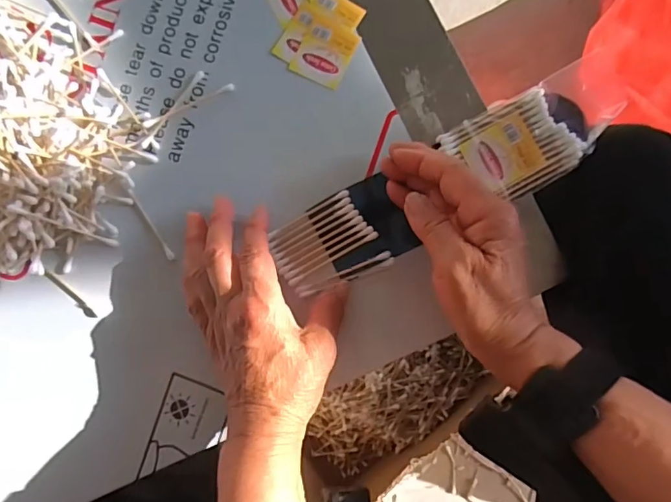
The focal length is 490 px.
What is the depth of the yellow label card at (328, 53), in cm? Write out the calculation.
Edge pixels: (338, 25), (310, 80)
Actual size ≈ 4.5 cm
Apparent size = √((338 - 310)² + (80 - 25)²) = 62 px
Distance from the camera = focal length × actual size / apparent size = 490 × 4.5 / 62 = 35.6 cm
